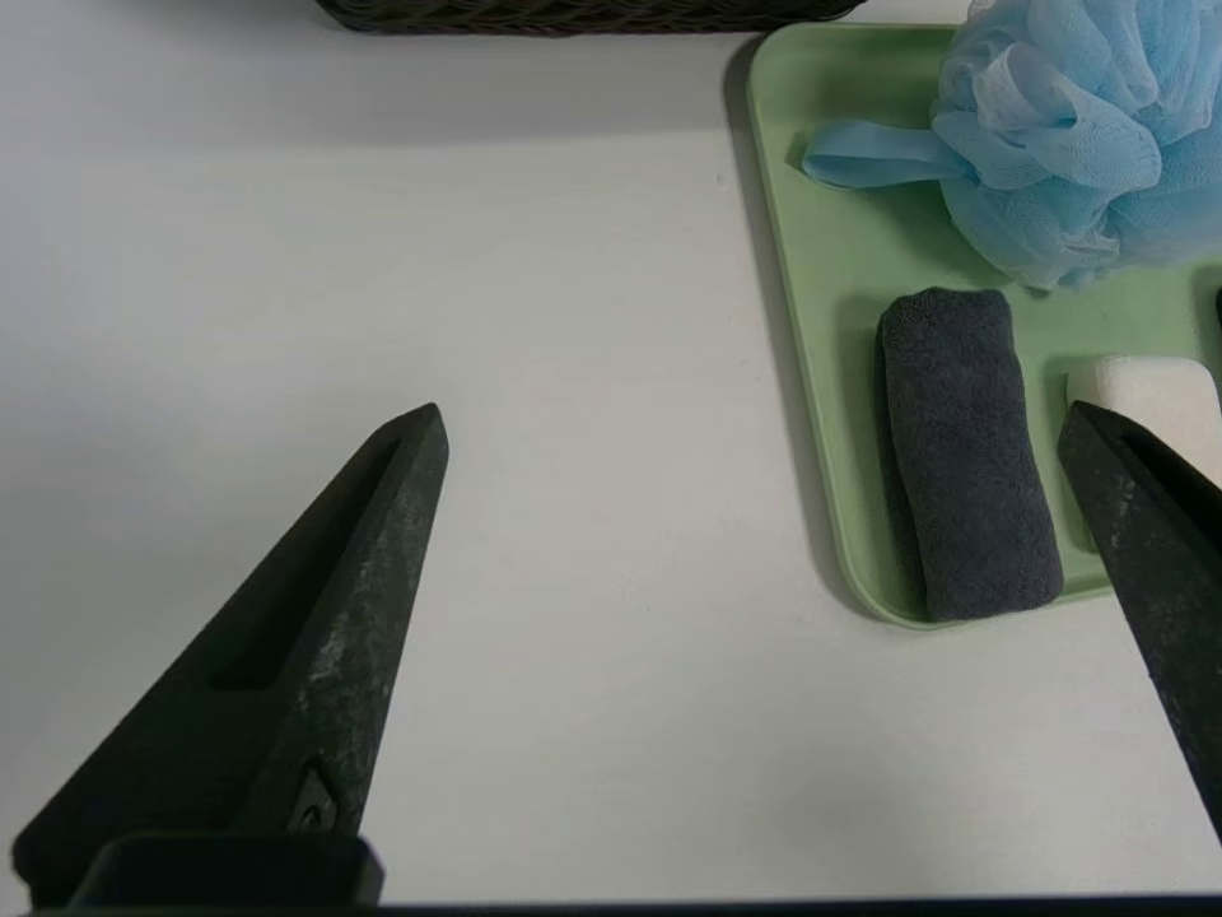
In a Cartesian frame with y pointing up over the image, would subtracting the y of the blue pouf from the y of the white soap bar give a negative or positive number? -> Negative.
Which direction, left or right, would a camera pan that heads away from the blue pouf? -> Left.
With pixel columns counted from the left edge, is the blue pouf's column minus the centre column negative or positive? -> Positive.
